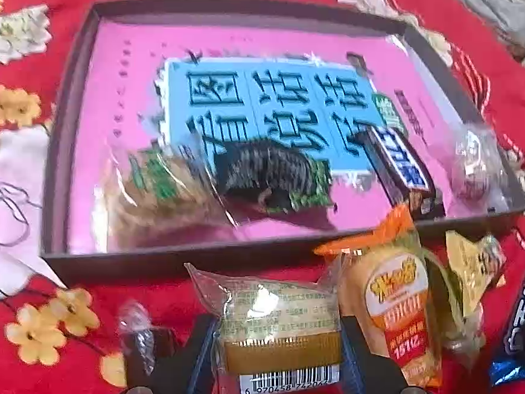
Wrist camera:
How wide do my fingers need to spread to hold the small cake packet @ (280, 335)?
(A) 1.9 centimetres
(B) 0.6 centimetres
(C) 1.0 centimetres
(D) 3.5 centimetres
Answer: D
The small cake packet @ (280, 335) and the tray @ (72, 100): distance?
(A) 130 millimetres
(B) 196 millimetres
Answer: B
